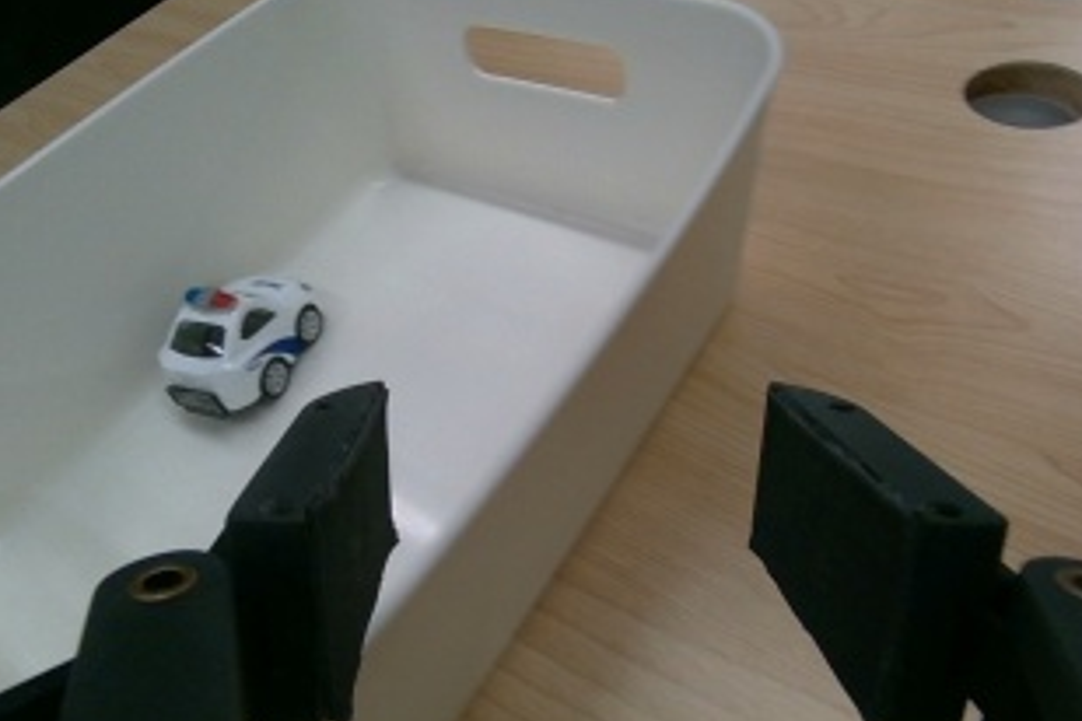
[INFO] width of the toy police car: 2.3 inches
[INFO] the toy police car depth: 10.6 inches
